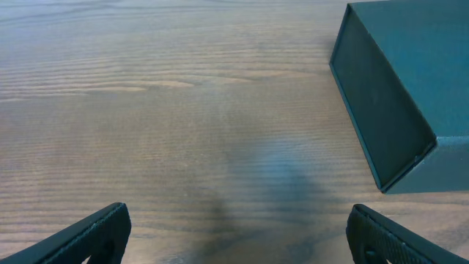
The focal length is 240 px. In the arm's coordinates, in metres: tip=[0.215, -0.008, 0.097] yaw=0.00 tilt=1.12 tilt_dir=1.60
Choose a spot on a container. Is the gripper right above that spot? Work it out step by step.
Container: pixel (410, 95)
Going straight down, the gripper lands at: (240, 263)
Error right in the image ≈ 0.122 m
Error up in the image ≈ 0.092 m
Image right, in the arm's axes = (cos(yaw), sin(yaw)) = (cos(0.00), sin(0.00)) = (1.000, 0.000)
Image up, in the arm's axes = (-sin(yaw), cos(yaw)) = (0.000, 1.000)
Move = error right · image right + error up · image up = 0.122 · (1.000, 0.000) + 0.092 · (0.000, 1.000) = (0.122, 0.092) m
Goal = tip + move = (0.215, -0.008) + (0.122, 0.092) = (0.337, 0.084) m
Distance to move = √(0.122² + 0.092²) = 0.153 m
Lined up (within 0.02 m)? 0.153 ≥ 0.02, so no
